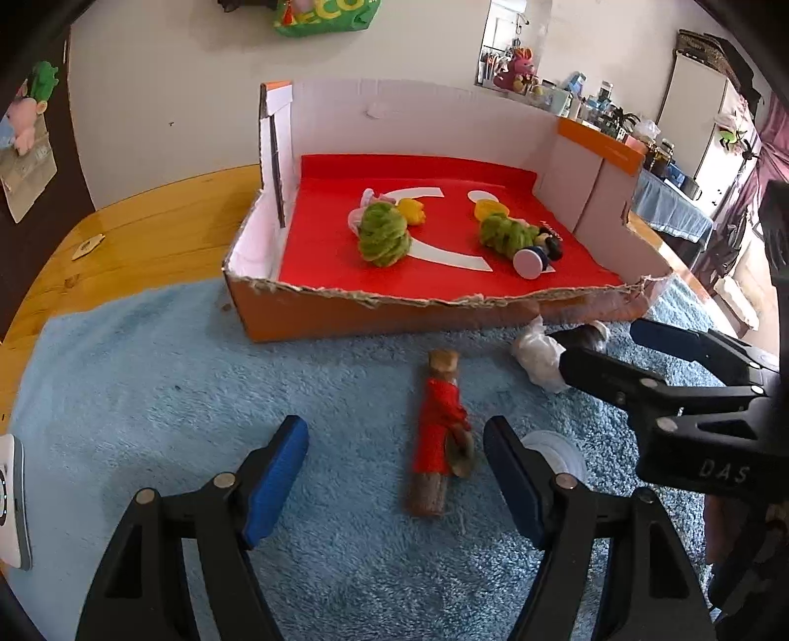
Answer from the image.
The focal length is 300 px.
- will need to grip the green yarn ball located at (384, 239), how wide is it
Use millimeters. No need to be exact.
- roughly 30 mm
- The box located at (349, 123) or the green yarn ball located at (384, 239), farther from camera?
- the box
- What's the spatial distance between the pale blue cloth located at (152, 388) and the green yarn ball located at (384, 239)? Use millimeters. No need to be exact.
- roughly 152 mm
